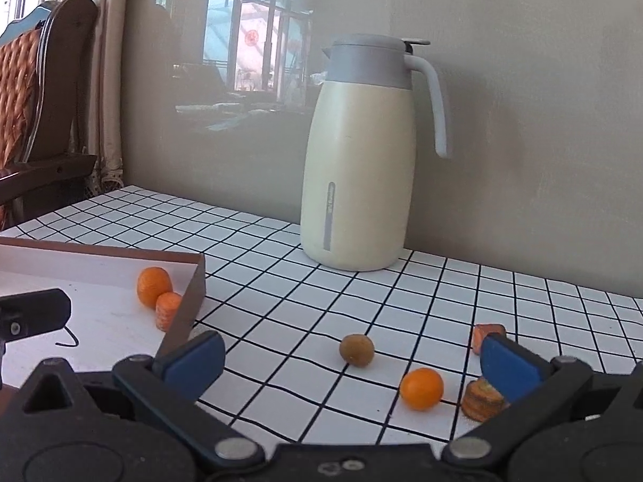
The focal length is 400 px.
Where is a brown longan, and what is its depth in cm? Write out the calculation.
Location: (356, 349)
Endpoints: (339, 350), (374, 350)
Size in pixels = 374 − 339 = 35 px
Actual size ≈ 2.8 cm
Depth = focal length × actual size / size in pixels = 400 × 2.8 / 35 = 32.0 cm
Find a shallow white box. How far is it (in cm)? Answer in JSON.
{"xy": [193, 300], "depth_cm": 33.0}
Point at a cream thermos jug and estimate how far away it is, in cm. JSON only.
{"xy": [362, 157], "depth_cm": 42.3}
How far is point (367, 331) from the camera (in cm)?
36.4
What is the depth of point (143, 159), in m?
0.719
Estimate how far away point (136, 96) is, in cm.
68.0
